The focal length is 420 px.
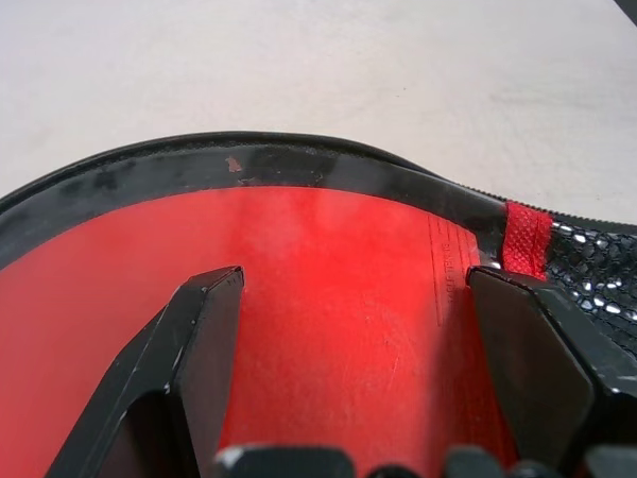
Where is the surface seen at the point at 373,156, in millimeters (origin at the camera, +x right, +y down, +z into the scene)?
(17, -26, 133)

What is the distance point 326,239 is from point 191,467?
0.227ft

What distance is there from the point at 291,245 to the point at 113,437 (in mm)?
72

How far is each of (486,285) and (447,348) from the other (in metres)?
0.018

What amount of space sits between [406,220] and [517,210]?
0.030m

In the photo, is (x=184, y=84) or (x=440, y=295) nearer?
(x=440, y=295)

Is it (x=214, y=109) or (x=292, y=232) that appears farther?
(x=214, y=109)

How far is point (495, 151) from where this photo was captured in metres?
0.172

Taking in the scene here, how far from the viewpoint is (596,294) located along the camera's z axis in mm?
103

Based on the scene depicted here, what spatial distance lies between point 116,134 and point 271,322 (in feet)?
0.438

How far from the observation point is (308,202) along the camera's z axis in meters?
0.129

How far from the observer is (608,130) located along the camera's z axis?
18.0 centimetres

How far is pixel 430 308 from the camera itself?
0.345 ft

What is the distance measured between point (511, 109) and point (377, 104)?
0.062 metres

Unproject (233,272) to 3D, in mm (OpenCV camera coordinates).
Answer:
(-21, 8, 102)

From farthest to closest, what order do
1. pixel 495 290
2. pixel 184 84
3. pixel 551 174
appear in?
1. pixel 184 84
2. pixel 551 174
3. pixel 495 290

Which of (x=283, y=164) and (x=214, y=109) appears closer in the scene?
(x=283, y=164)

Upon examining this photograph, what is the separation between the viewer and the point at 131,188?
0.135 m

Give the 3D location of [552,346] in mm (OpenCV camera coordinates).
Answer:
(38, 18, 67)

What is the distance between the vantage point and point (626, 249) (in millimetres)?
104

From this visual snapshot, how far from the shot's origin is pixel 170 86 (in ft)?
0.709

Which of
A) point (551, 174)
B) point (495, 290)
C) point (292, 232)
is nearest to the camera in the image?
point (495, 290)

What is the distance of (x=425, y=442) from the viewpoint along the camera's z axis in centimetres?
8.7
